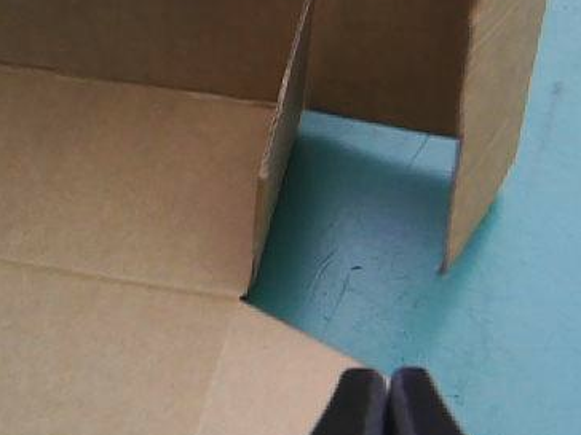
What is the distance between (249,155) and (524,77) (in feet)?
0.425

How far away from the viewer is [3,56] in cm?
40.0

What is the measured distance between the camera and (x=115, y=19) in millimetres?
363

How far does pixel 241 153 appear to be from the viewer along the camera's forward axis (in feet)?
1.217

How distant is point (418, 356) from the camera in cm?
31.6

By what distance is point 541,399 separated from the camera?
30.3 centimetres

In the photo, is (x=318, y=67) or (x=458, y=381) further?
(x=318, y=67)

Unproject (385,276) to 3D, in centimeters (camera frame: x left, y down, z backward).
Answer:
(-4.1, 2.5, -33.5)

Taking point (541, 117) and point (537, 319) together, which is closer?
point (537, 319)

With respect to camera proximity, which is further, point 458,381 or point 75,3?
point 75,3

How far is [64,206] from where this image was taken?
1.186 feet

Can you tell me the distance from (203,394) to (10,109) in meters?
0.173

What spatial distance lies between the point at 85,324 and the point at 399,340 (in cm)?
12.7

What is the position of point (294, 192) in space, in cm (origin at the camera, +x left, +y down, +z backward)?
(-0.2, -1.2, -36.0)

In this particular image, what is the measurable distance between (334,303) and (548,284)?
9.2 centimetres

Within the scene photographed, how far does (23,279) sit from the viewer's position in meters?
0.344

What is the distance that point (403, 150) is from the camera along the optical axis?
1.211ft

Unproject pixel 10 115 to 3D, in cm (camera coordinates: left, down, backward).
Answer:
(13.0, -4.8, -38.9)

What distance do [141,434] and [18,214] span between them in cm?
11.7

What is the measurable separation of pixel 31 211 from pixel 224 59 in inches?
4.24

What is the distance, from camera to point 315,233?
348 millimetres
